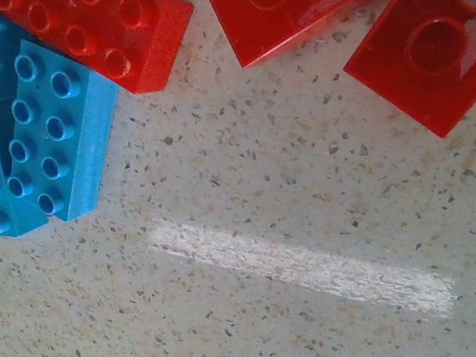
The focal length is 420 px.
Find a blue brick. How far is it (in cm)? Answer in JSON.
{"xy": [66, 102], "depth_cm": 14.9}
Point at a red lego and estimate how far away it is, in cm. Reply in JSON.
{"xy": [122, 28], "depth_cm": 13.0}
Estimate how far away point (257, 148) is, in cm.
14.9
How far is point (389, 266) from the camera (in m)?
0.15
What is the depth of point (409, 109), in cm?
10.6
